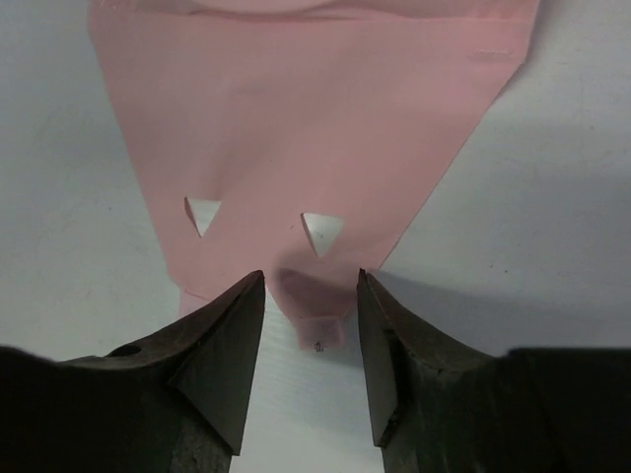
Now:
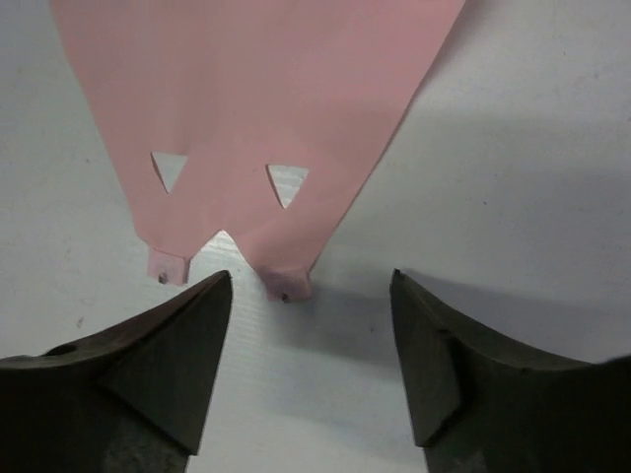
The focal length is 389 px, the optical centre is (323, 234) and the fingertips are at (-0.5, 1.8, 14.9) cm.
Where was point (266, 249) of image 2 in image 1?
[299, 297]
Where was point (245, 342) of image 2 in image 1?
[282, 385]
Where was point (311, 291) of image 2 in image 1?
[344, 340]
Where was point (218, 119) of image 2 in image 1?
[253, 167]
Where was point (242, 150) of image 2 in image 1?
[277, 198]
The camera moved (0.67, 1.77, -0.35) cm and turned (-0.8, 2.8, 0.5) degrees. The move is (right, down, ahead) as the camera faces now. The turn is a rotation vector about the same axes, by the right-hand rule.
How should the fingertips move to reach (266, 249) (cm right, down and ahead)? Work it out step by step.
Same point in image 1: (299, 297)
Lens distortion: small
Without the rotation = (299, 297) rotated by (0.8, -2.8, -0.5) degrees = (280, 292)
Shift in y = 292 - 249 = 43 px
Pixels from centre = 292 - 234 = 58 px
Depth = (focal length * move down - pixels from centre * move ahead) / shift = (389 * 1.77 - 58 * (-0.35)) / 43 = (688.53 - (-20.3)) / 43 = 708.83 / 43 = 16.5 cm
Right of the camera = (x - centre x) * depth / focal length = (266 - 323) * 16.5 / 389 = -2.4 cm
Down from the camera = (y - centre y) * depth / focal length = (249 - 234) * 16.5 / 389 = 0.6 cm
Offset = (right, down, depth) - fingertips = (-2.4, 0.6, 16.5) - (-0.5, 1.8, 14.9) = (-1.9, -1.2, 1.6) cm
Between the fingers? no
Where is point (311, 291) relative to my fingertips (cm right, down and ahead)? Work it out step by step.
Same point in image 1: (344, 340)
Lens distortion: small
Without the rotation = (344, 340) rotated by (0.8, -2.8, -0.5) degrees = (326, 334)
Shift in y = 334 - 291 = 43 px
Pixels from centre = 334 - 234 = 100 px
Depth = (focal length * move down - pixels from centre * move ahead) / shift = (389 * 1.77 - 100 * (-0.35)) / 43 = (688.53 - (-35)) / 43 = 723.53 / 43 = 16.8 cm
Right of the camera = (x - centre x) * depth / focal length = (311 - 323) * 16.8 / 389 = -0.5 cm
Down from the camera = (y - centre y) * depth / focal length = (291 - 234) * 16.8 / 389 = 2.5 cm
Offset = (right, down, depth) - fingertips = (-0.5, 2.5, 16.8) - (-0.5, 1.8, 14.9) = (0.0, 0.7, 1.9) cm
Between the fingers? no
